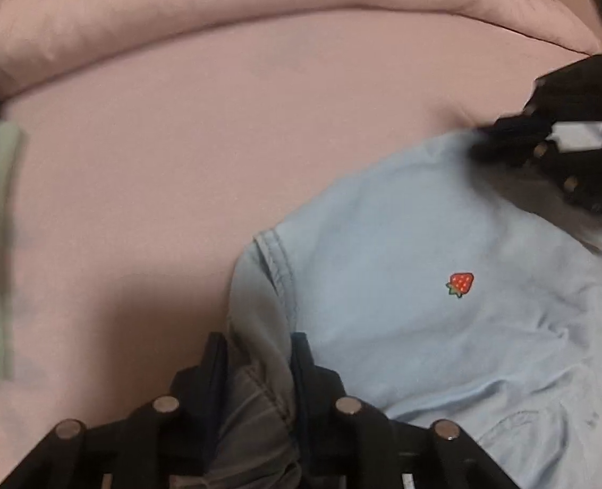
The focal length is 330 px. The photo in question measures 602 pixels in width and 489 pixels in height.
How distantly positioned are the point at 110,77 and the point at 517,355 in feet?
1.041

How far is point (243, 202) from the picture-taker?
0.514 ft

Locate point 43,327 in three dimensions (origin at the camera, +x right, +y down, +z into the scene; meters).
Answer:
(-0.120, 0.039, 0.115)

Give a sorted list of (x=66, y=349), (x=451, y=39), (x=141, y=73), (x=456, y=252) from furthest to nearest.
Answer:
(x=451, y=39) > (x=141, y=73) > (x=456, y=252) > (x=66, y=349)

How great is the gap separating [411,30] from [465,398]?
1.061 feet

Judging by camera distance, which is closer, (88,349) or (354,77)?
(88,349)

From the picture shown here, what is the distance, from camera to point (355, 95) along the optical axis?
0.204m

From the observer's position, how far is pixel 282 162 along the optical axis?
17.0cm

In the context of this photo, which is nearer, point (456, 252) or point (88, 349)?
point (88, 349)

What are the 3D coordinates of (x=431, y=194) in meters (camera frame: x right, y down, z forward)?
(0.071, -0.027, 0.166)

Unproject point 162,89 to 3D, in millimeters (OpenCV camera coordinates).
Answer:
(-92, -108, 192)

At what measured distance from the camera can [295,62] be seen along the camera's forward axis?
0.707ft

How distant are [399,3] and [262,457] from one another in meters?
0.388

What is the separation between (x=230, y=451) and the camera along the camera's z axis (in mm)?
83

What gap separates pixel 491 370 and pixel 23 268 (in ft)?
0.783

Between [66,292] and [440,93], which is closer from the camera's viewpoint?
[66,292]

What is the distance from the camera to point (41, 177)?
15.3 centimetres

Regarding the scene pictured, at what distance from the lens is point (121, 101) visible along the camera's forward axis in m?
0.185

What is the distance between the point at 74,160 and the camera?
160mm

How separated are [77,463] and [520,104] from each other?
374mm

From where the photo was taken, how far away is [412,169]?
0.572 ft

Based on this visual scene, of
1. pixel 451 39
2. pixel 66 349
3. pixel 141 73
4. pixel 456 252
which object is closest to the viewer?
pixel 66 349

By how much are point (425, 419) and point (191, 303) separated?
111 mm
